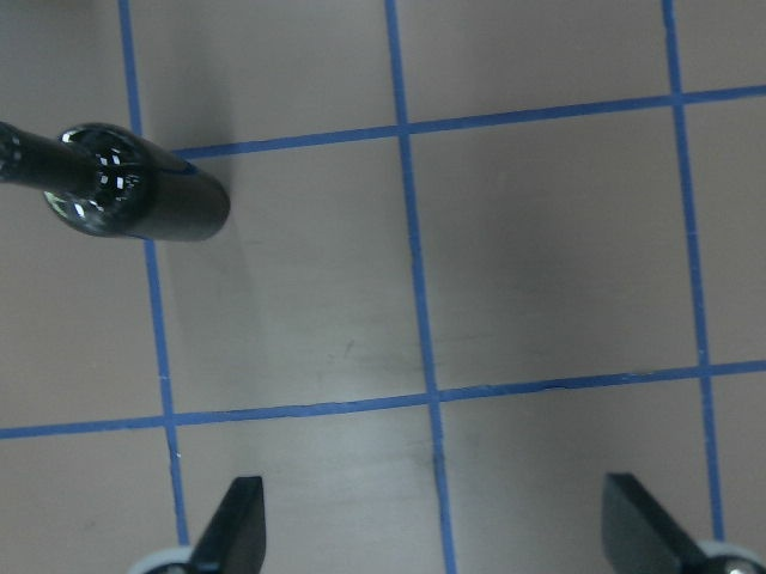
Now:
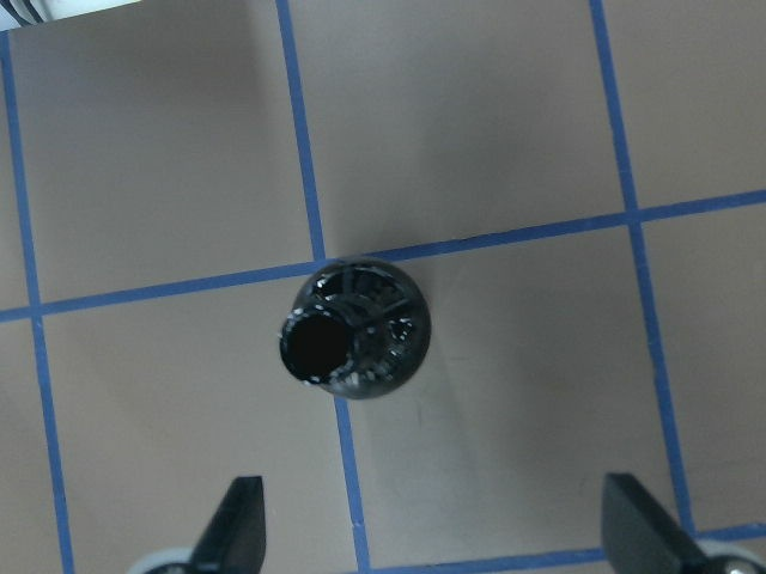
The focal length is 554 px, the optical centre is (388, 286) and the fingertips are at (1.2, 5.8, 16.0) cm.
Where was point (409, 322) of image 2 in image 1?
[138, 179]
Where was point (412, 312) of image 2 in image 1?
[143, 173]
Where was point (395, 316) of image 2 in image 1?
[122, 171]
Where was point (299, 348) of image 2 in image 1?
out of view
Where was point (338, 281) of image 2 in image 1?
[81, 135]
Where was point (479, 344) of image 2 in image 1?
[270, 231]
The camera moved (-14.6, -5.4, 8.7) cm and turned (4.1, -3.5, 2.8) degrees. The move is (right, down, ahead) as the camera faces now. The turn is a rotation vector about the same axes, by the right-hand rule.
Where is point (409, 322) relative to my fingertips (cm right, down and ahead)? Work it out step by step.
Match in image 1: (138, 179)
Lens distortion: small
Corrected for the turn = (138, 179) rotated by (-4.1, 3.5, -2.8) degrees = (176, 233)
Parallax in x = 176 - 409 = -233 px
Pixels from centre = 176 - 388 = -212 px
Depth = (focal length * move right - pixels from centre * move ahead) / parallax = (554 * (-14.6) - (-212) * 8.7) / (-233) = (-8088.4 - (-1844.4)) / (-233) = -6244 / (-233) = 26.8 cm
Right of the camera = (x - centre x) * depth / focal length = (409 - 388) * 26.8 / 554 = 1.0 cm
Down from the camera = (y - centre y) * depth / focal length = (322 - 286) * 26.8 / 554 = 1.7 cm
From the fingertips = (right, down, depth) - fingertips = (1.0, 1.7, 26.8) - (1.2, 5.8, 16.0) = (-0.2, -4.1, 10.8) cm
Between the fingers? no
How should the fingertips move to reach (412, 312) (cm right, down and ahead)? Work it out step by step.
Match in image 1: (143, 173)
Lens distortion: small
Corrected for the turn = (143, 173) rotated by (-4.1, 3.5, -2.8) degrees = (181, 227)
Parallax in x = 181 - 412 = -231 px
Pixels from centre = 181 - 388 = -207 px
Depth = (focal length * move right - pixels from centre * move ahead) / parallax = (554 * (-14.6) - (-207) * 8.7) / (-231) = (-8088.4 - (-1800.9)) / (-231) = -6287.5 / (-231) = 27.2 cm
Right of the camera = (x - centre x) * depth / focal length = (412 - 388) * 27.2 / 554 = 1.2 cm
Down from the camera = (y - centre y) * depth / focal length = (312 - 286) * 27.2 / 554 = 1.3 cm
From the fingertips = (right, down, depth) - fingertips = (1.2, 1.3, 27.2) - (1.2, 5.8, 16.0) = (0.0, -4.5, 11.2) cm
Between the fingers? no
